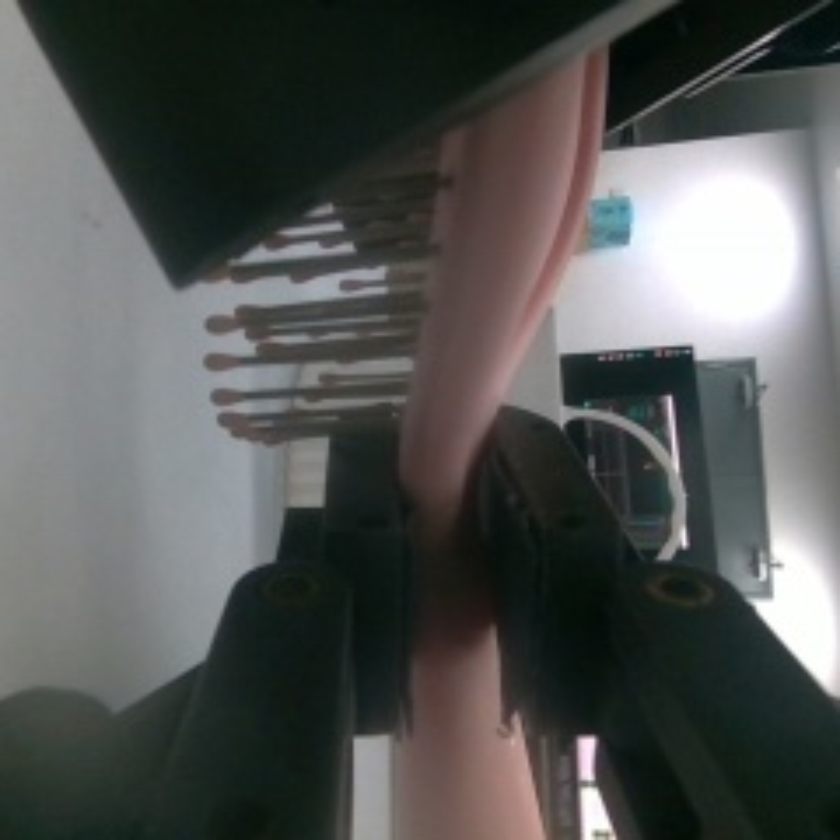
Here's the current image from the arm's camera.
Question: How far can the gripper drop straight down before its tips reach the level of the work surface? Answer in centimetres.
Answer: 8.1 cm.

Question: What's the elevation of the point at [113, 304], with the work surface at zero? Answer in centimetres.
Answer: 0.0 cm.

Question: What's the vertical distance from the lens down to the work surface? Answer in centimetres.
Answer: 9.8 cm.

